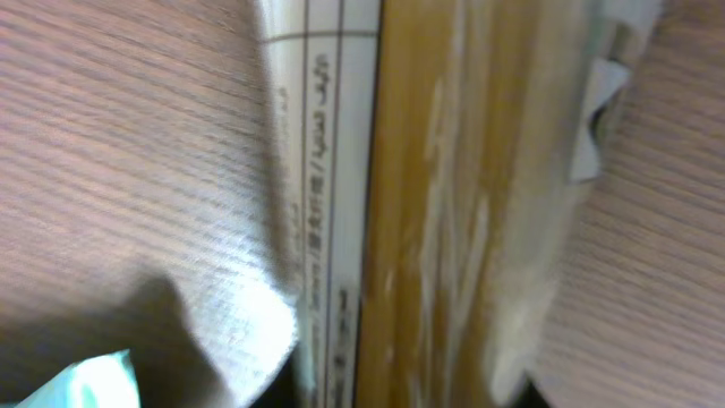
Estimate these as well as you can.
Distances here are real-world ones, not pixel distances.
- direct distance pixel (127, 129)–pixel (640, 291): 5.8 in
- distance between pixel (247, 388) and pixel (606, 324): 4.5 in
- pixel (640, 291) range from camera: 4.1 in
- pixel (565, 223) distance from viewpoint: 3.9 in
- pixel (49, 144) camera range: 3.8 in
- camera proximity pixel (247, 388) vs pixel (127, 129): pixel (127, 129)
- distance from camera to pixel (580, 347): 4.3 in
